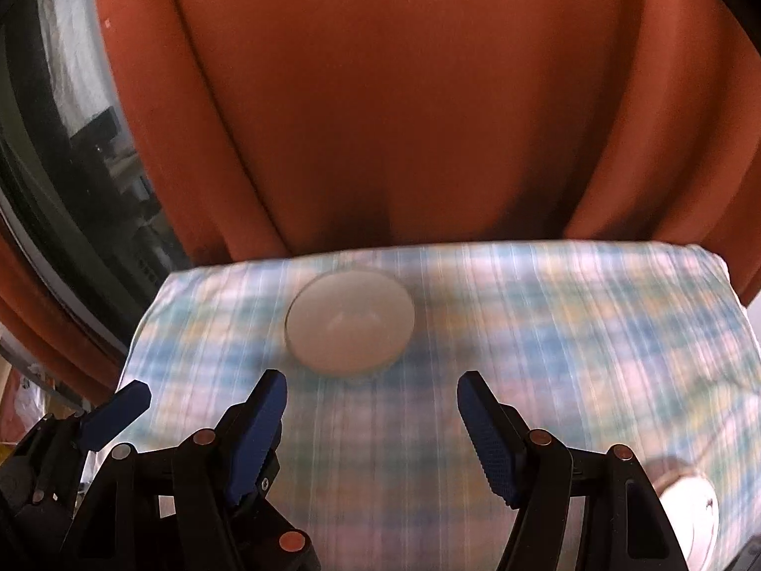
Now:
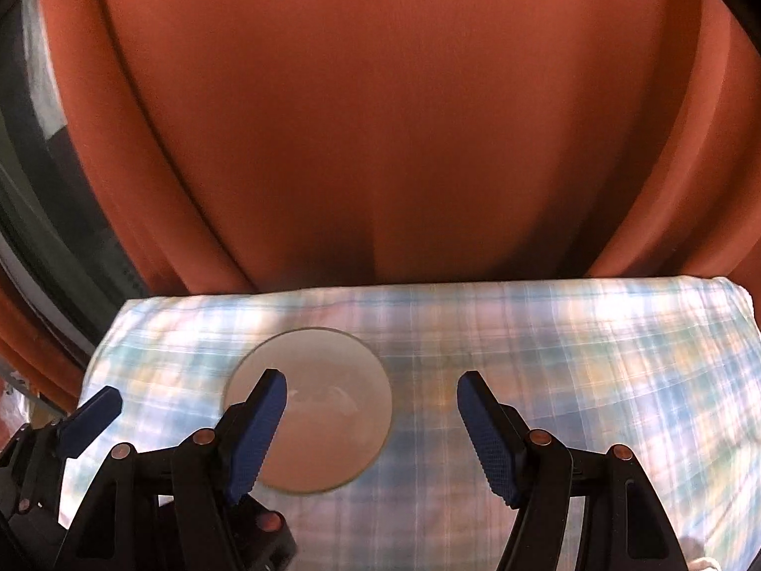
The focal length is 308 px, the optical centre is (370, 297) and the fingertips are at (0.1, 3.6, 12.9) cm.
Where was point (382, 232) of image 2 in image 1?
[397, 203]
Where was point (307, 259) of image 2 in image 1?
[335, 225]
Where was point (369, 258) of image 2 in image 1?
[386, 221]
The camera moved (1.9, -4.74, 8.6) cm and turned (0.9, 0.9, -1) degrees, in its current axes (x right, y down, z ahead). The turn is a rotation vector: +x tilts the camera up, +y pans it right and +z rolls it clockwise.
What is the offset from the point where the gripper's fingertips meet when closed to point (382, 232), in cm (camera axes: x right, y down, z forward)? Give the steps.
Match in image 1: (397, 203)
Lens distortion: too large to triangulate
Depth by eye ≈ 27.9 cm
Right of the camera = (x - centre x) × depth / focal length = (382 - 370) × 27.9 / 308 = 1.1 cm
Down from the camera = (y - centre y) × depth / focal length = (232 - 297) × 27.9 / 308 = -5.9 cm
From the fingertips = (right, down, depth) - fingertips = (1.1, -5.9, 27.9) - (0.1, 3.6, 12.9) = (1.0, -9.5, 15.0) cm
Would closing now pinch that exact spot? no
